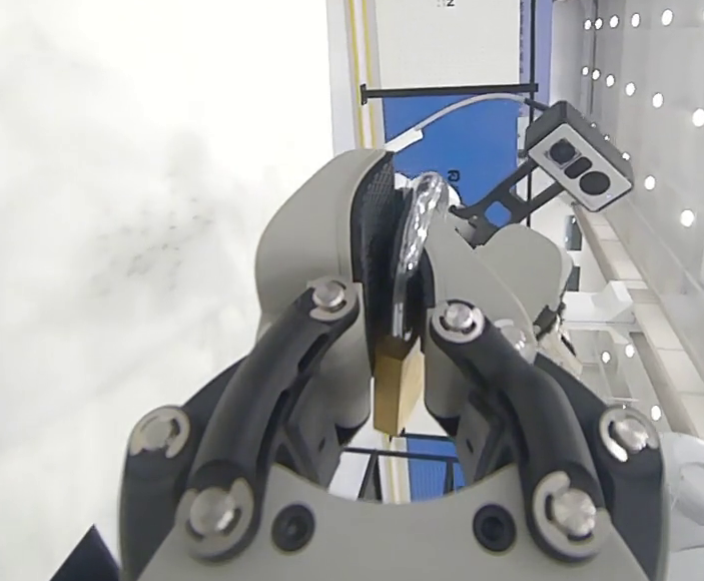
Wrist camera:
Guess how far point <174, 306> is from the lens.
15.8 in
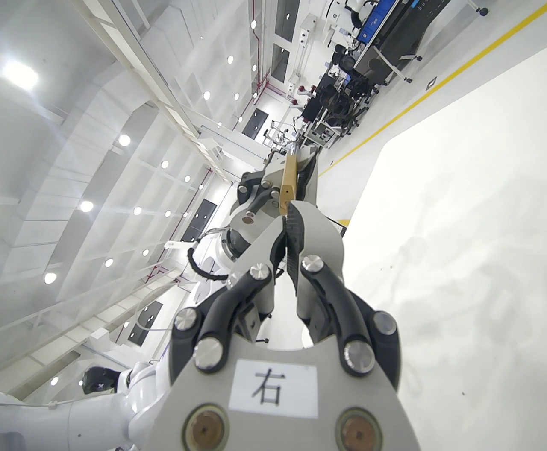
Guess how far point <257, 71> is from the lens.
264.1 in
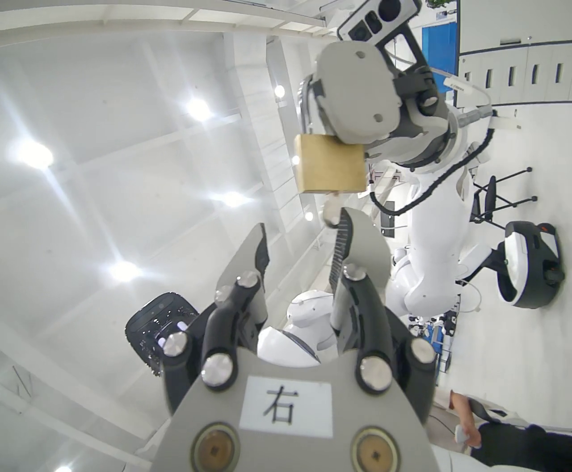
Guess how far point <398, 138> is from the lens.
5.9 in
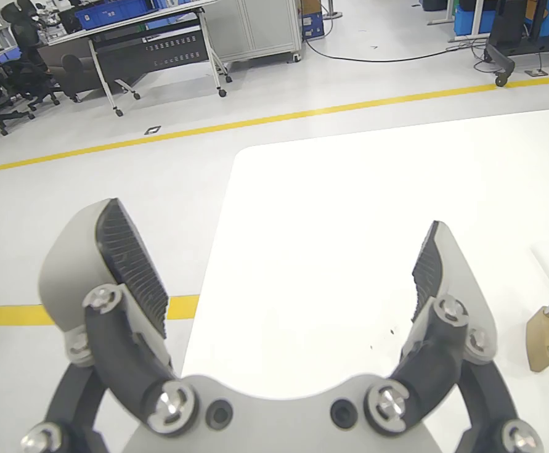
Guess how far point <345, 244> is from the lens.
14.0 in
